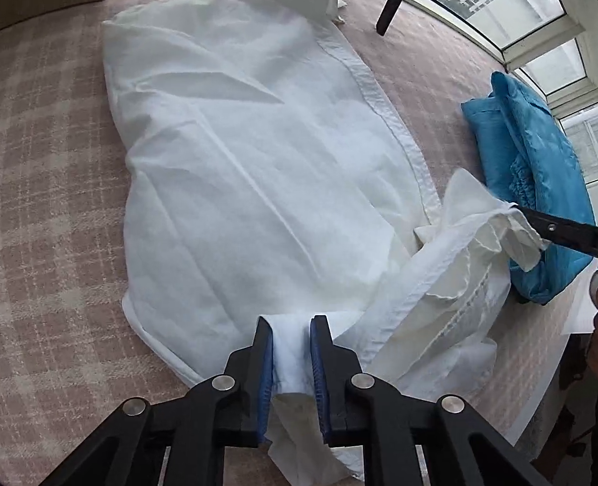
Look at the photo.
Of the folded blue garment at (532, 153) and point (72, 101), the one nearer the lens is point (72, 101).
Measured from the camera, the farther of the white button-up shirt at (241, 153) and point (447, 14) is point (447, 14).
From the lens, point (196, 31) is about 16 cm away.
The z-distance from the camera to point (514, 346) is 29 cm.
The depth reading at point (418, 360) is 15 cm.
